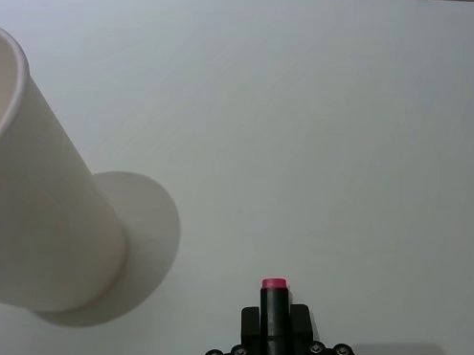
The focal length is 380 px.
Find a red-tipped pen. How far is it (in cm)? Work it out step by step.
Pixel: (274, 295)
Opposite edges: (262, 336), (290, 335)
Span in pixels = √((290 - 262)² + (336 - 335)²) = 28 px
Actual span ≈ 1.2 cm
Distance = focal length · actual span / span in pixels = 380 · 1.2 / 28 = 16.3 cm
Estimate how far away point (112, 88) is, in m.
0.27
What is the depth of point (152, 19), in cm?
30.4
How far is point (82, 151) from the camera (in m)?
0.25
